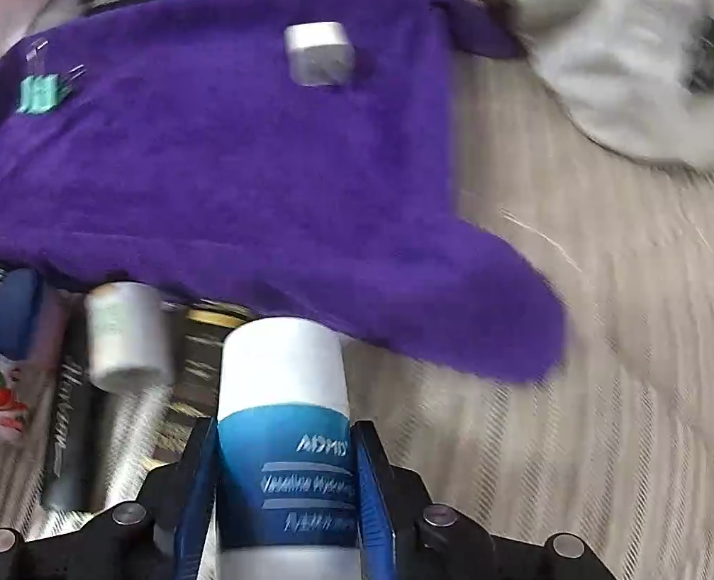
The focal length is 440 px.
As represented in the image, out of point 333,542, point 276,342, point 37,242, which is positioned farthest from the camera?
point 37,242

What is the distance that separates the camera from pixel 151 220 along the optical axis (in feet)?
0.577

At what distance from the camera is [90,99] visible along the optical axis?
0.229 metres

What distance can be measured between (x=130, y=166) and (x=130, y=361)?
0.120 m

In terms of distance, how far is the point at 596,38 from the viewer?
6.34 inches

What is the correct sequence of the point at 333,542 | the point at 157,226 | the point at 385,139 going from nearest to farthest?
the point at 333,542 < the point at 157,226 < the point at 385,139

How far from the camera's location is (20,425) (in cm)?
12.4

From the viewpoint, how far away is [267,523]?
0.272ft

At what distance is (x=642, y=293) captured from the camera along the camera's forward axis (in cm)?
16.4

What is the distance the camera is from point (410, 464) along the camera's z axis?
0.133 meters

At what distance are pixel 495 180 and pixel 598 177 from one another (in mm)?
62

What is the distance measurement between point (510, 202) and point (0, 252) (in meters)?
0.223

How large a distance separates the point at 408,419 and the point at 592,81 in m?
0.186

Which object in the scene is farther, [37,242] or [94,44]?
[94,44]

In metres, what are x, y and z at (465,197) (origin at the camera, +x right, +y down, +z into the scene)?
(0.049, -0.041, 0.187)

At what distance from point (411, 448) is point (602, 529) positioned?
0.079 metres

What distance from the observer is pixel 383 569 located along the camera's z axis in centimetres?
6.9

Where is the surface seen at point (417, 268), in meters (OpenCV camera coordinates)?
(0.017, -0.006, 0.122)

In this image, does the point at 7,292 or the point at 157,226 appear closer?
the point at 7,292

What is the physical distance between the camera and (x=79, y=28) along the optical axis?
9.39 inches

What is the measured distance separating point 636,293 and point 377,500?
151 millimetres

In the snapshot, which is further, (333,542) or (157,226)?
(157,226)

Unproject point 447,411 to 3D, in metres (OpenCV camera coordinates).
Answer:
(0.031, 0.040, 0.141)
